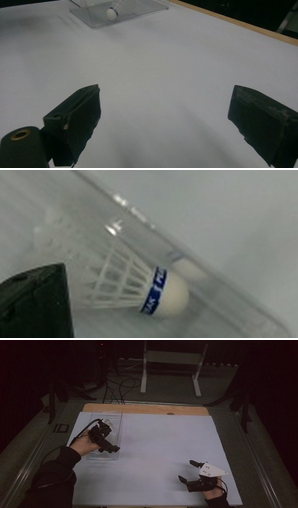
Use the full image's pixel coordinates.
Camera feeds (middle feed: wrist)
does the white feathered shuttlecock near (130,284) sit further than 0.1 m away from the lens yes
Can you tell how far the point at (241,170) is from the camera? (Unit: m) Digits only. 0.226
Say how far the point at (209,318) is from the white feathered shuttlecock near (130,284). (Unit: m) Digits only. 0.049
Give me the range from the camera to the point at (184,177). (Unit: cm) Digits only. 23.0
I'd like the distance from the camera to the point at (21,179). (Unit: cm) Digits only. 24.1
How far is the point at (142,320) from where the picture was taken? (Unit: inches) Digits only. 8.3
